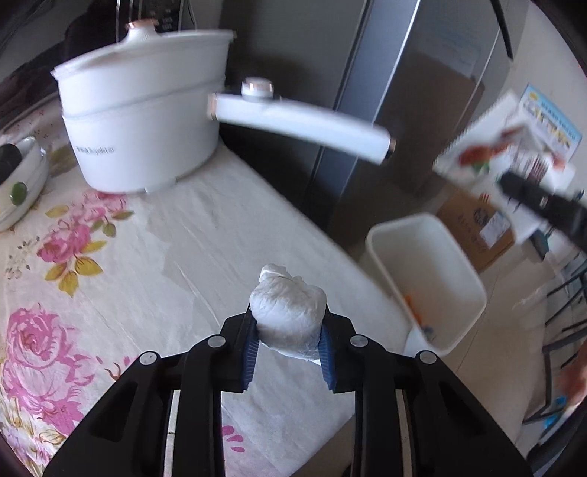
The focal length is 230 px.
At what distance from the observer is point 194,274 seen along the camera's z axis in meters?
0.187

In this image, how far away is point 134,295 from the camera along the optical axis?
0.523 feet

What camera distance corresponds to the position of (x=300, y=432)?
124 mm

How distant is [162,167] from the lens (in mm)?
214

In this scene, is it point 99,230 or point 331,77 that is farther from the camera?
point 331,77

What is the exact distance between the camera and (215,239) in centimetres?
21.4

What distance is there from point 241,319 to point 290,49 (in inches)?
16.52

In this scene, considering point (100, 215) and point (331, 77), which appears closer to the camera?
point (100, 215)

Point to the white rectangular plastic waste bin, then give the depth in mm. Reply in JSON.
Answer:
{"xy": [426, 279], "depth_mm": 442}

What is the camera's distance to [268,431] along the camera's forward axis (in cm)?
12.1

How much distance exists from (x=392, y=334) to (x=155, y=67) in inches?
12.74

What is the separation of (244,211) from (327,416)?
0.701 feet

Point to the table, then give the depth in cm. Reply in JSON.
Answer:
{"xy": [151, 264], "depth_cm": 18.2}

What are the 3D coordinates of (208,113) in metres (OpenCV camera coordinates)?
(-0.093, -0.139, 0.215)

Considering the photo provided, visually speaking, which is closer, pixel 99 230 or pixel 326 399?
pixel 326 399

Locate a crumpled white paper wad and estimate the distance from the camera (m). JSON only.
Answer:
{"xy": [288, 312], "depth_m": 0.091}

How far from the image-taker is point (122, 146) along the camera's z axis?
16.5 cm

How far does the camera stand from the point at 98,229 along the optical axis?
186mm

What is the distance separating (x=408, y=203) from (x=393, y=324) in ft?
1.976

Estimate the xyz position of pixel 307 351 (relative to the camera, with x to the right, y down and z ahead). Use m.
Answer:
(0.007, 0.051, 0.095)
